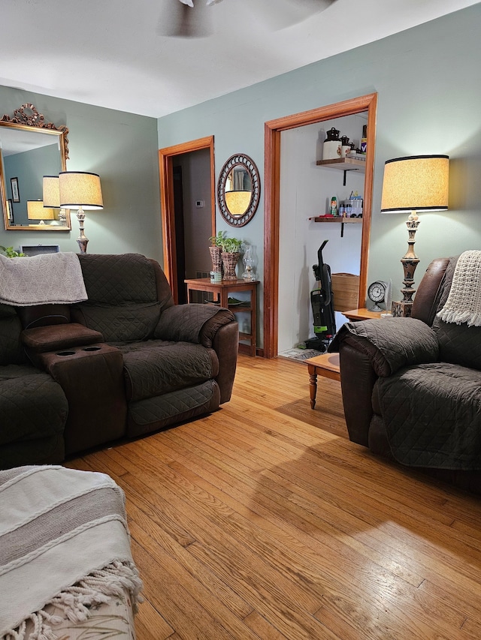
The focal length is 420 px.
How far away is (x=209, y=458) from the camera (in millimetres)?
2170

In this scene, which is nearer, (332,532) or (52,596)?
(52,596)

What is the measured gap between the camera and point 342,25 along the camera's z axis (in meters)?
2.62

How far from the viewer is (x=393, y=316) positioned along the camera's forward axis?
2742mm

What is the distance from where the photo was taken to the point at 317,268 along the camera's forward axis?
4.21 metres

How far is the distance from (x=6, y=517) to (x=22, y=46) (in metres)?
3.30

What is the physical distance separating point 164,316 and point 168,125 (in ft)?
9.11

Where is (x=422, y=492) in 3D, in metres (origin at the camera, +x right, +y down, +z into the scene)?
(0.80, 0.76, 1.87)

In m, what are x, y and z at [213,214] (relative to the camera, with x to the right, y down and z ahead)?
(-0.28, -1.10, 4.38)

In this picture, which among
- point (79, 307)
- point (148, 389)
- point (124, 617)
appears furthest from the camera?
point (79, 307)

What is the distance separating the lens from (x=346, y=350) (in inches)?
84.9

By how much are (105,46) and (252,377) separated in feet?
8.67

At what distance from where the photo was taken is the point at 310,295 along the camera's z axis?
4.38 m

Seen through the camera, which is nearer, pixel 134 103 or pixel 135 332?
pixel 135 332

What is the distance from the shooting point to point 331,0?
7.63 feet

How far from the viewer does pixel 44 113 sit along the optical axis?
4000mm

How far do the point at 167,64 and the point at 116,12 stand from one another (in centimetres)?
80

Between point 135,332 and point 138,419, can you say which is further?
point 135,332

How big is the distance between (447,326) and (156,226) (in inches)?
144

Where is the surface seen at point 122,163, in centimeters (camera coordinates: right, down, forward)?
(-129, -172, 462)

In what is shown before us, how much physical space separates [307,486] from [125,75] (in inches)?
135

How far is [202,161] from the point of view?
17.2 ft

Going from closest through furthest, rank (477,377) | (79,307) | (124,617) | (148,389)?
(124,617) < (477,377) < (148,389) < (79,307)
